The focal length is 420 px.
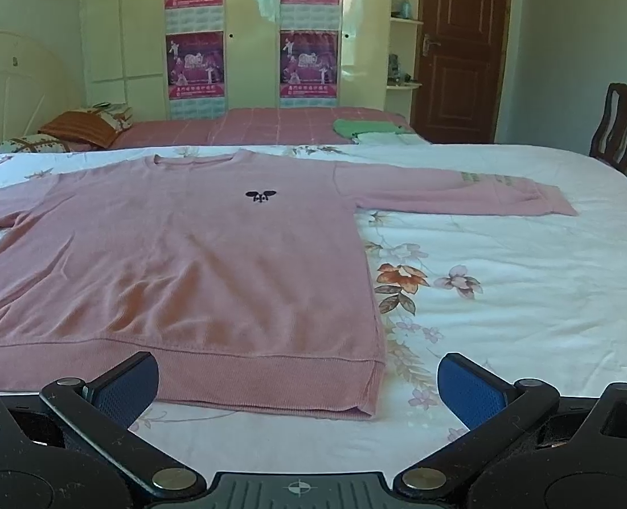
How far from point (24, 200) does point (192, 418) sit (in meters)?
0.51

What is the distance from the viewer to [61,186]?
0.59 m

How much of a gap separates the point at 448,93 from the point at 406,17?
74.3 cm

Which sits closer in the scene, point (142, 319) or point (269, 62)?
point (142, 319)

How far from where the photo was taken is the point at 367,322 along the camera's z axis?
0.35 m

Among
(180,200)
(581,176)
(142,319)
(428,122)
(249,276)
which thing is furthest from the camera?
(428,122)

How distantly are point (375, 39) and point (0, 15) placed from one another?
217.3cm

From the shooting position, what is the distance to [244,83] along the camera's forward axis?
2524 millimetres

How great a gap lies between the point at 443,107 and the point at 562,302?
10.330ft

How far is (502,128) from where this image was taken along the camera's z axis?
10.922 feet

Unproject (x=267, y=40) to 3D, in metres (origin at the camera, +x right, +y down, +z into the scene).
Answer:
(-0.275, -1.324, 2.409)

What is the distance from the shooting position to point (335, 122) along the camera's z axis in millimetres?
1866

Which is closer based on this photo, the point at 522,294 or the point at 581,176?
the point at 522,294

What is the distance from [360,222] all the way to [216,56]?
7.682 ft

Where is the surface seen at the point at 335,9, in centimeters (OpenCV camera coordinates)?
(14.4, -151.8, 235.1)

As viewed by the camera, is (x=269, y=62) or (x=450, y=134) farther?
(x=450, y=134)

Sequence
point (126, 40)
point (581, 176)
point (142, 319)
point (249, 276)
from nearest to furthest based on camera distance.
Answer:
point (142, 319) → point (249, 276) → point (581, 176) → point (126, 40)

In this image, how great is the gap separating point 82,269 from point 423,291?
35.1 cm

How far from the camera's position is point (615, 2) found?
1.79m

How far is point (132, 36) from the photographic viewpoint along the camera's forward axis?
2.25m

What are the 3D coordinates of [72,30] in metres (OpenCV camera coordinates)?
(-1.478, -1.393, 2.074)

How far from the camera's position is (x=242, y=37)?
237.4 centimetres

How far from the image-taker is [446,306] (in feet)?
1.24
